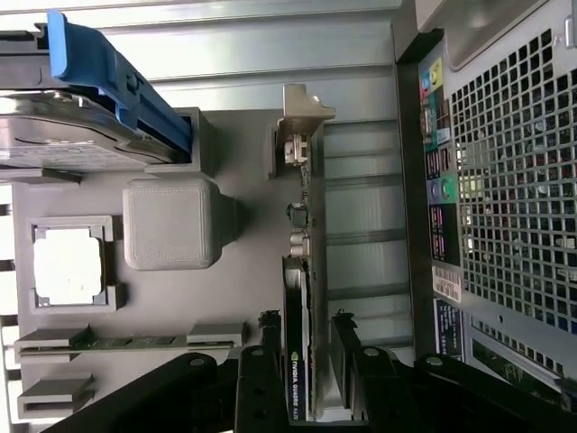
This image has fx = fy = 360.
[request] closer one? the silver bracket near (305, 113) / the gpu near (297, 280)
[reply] silver bracket
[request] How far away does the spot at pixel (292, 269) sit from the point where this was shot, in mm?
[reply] 178
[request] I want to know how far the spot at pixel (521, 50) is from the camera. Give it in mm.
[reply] 141
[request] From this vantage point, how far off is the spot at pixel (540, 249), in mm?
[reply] 140
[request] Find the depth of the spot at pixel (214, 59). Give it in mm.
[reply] 253
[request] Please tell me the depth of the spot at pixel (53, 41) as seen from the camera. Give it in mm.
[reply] 89
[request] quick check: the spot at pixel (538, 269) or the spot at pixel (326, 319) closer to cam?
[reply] spot at pixel (538, 269)
